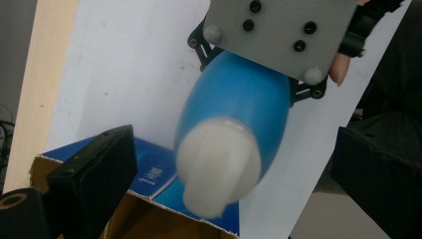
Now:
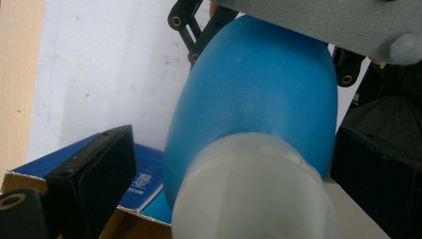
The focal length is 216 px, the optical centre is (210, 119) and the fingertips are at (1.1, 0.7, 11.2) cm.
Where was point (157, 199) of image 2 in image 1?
[167, 191]
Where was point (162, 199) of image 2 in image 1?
[172, 191]
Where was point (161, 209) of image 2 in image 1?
[171, 199]
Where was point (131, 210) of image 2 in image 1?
[145, 197]
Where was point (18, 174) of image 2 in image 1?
[46, 158]
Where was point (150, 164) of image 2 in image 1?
[161, 161]
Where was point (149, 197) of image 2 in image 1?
[160, 188]
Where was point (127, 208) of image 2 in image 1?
[141, 195]
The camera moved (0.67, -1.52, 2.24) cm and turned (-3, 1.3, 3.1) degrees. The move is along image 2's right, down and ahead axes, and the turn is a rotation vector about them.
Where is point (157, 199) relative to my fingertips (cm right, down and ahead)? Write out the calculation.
In image 1: (167, 191)
Lens distortion: small
Corrected for the turn = (167, 191) rotated by (3, -1.3, -3.1) degrees = (166, 181)
Disparity in y = 181 − 199 = -18 px
Pixels from centre = 181 − 119 = 62 px
Depth = (focal length × move down − pixels from centre × move ahead) ÷ disparity = (216 × (-1.52) − 62 × 2.24) ÷ (-18) = (-328.32 − 138.88) ÷ (-18) = -467.2 ÷ (-18) = 26.0 cm
Right of the camera = (x − centre x) × depth ÷ focal length = (157 − 210) × 26.0 ÷ 216 = -6.4 cm
Down from the camera = (y − centre y) × depth ÷ focal length = (199 − 119) × 26.0 ÷ 216 = 9.6 cm
From the fingertips = (right, down, depth) − fingertips = (-6.4, 9.6, 26.0) − (1.1, 0.7, 11.2) = (-7.5, 8.9, 14.8) cm
If I closed now, would that point be between the fingertips? no
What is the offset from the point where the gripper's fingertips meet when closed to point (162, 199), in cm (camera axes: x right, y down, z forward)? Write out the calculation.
In image 1: (172, 191)
Lens distortion: small
Corrected for the turn = (172, 191) rotated by (3, -1.3, -3.1) degrees = (171, 181)
Disparity in y = 181 − 199 = -18 px
Pixels from centre = 181 − 119 = 62 px
Depth = (focal length × move down − pixels from centre × move ahead) ÷ disparity = (216 × (-1.52) − 62 × 2.24) ÷ (-18) = (-328.32 − 138.88) ÷ (-18) = -467.2 ÷ (-18) = 26.0 cm
Right of the camera = (x − centre x) × depth ÷ focal length = (162 − 210) × 26.0 ÷ 216 = -5.8 cm
Down from the camera = (y − centre y) × depth ÷ focal length = (199 − 119) × 26.0 ÷ 216 = 9.6 cm
From the fingertips = (right, down, depth) − fingertips = (-5.8, 9.6, 26.0) − (1.1, 0.7, 11.2) = (-6.9, 8.9, 14.8) cm
If I closed now, would that point be between the fingertips? no
